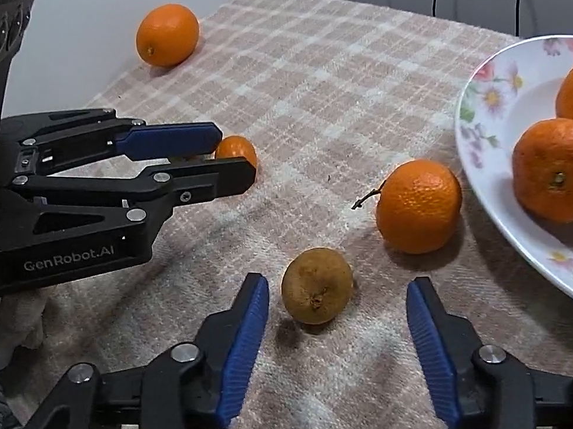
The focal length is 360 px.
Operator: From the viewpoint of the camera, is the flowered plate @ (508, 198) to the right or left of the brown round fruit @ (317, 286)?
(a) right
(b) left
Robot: a
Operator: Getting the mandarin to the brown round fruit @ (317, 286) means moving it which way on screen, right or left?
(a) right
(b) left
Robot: b
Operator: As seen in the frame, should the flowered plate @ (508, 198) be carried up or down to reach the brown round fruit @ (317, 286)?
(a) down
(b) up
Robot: a
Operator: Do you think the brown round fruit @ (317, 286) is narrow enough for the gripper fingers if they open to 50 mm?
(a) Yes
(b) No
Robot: a
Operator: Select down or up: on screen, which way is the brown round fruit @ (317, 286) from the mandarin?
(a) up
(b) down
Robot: b
